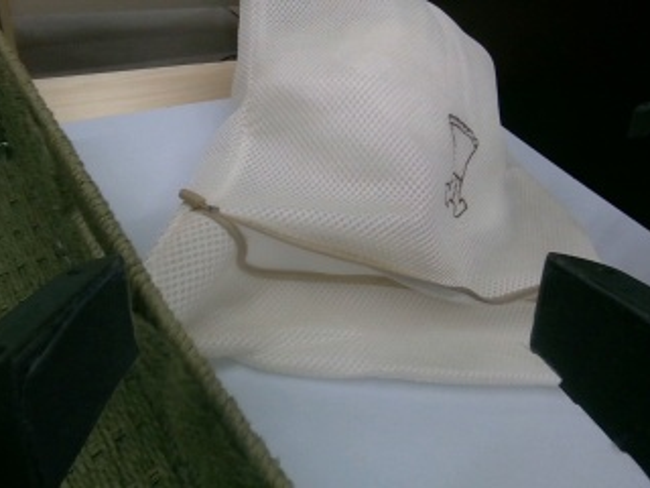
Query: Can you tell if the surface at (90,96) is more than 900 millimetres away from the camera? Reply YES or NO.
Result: NO.
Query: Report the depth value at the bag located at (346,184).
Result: 298 millimetres.
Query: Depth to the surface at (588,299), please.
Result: 82 millimetres.
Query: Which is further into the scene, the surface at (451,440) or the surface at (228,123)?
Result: The surface at (228,123).
